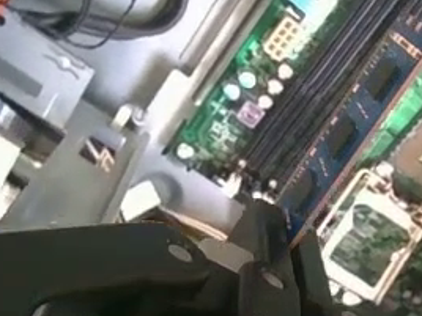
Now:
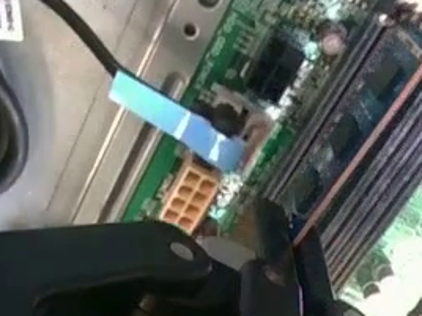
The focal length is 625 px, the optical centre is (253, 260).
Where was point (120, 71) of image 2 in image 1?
out of view
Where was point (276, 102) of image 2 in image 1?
out of view
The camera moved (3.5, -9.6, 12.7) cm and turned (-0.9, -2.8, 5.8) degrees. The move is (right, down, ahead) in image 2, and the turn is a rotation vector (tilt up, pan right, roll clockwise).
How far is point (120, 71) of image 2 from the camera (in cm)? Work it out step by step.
In image 1: out of view, so can't triangulate
Estimated depth ≈ 14.7 cm
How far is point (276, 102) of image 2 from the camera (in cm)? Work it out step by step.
In image 1: out of view, so can't triangulate
Estimated depth ≈ 16.0 cm
